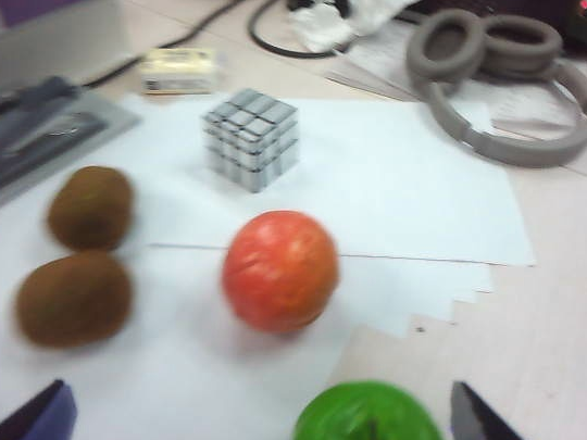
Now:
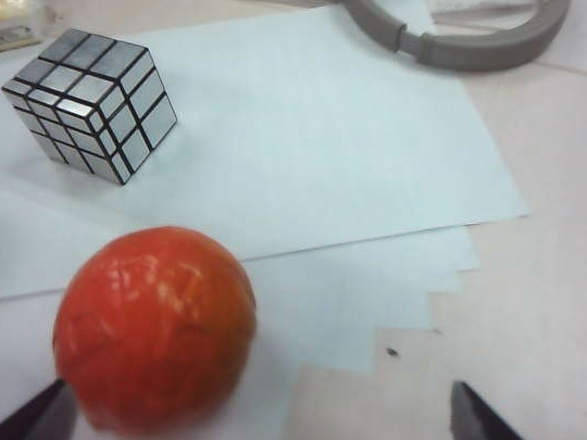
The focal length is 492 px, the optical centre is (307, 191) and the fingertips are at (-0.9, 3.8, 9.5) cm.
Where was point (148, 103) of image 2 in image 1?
[287, 143]
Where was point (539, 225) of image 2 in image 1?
[543, 274]
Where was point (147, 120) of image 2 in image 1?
[283, 154]
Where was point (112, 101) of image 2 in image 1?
[270, 136]
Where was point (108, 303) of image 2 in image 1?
[261, 241]
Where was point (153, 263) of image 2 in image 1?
[290, 226]
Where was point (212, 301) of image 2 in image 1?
[320, 254]
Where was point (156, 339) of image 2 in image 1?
[286, 265]
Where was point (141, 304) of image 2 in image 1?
[280, 245]
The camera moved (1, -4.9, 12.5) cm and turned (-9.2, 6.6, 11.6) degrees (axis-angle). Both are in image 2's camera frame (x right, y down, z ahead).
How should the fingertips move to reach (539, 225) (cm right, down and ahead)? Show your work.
Match in image 1: (543, 274)
Lens distortion: small
With the camera's turn undone = (543, 274) rotated by (9.2, -6.6, -11.6) degrees = (479, 152)
Parallax in y = 152 - 225 = -73 px
Pixels from centre = 152 - 191 = -39 px
Depth = (focal length · move down - pixels from centre · move ahead) / parallax = (492 · (-4.9) - (-39) · 12.5) / (-73) = (-2410.8 - (-487.5)) / (-73) = -1923.3 / (-73) = 26.3 cm
Right of the camera = (x - centre x) · depth / focal length = (539 - 307) · 26.3 / 492 = 12.4 cm
Down from the camera = (y - centre y) · depth / focal length = (225 - 191) · 26.3 / 492 = 1.8 cm
Offset = (right, down, depth) - fingertips = (12.4, 1.8, 26.3) - (-0.9, 3.8, 9.5) = (13.3, -2.0, 16.8) cm
Between the fingers? no
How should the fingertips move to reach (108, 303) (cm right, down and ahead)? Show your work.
Match in image 1: (261, 241)
Lens distortion: small
With the camera's turn undone = (261, 241) rotated by (9.2, -6.6, -11.6) degrees = (207, 177)
Parallax in y = 177 - 303 = -126 px
Pixels from centre = 177 - 191 = -14 px
Depth = (focal length · move down - pixels from centre · move ahead) / parallax = (492 · (-4.9) - (-14) · 12.5) / (-126) = (-2410.8 - (-175)) / (-126) = -2235.8 / (-126) = 17.7 cm
Right of the camera = (x - centre x) · depth / focal length = (108 - 307) · 17.7 / 492 = -7.2 cm
Down from the camera = (y - centre y) · depth / focal length = (303 - 191) · 17.7 / 492 = 4.0 cm
Offset = (right, down, depth) - fingertips = (-7.2, 4.0, 17.7) - (-0.9, 3.8, 9.5) = (-6.3, 0.2, 8.2) cm
Between the fingers? no
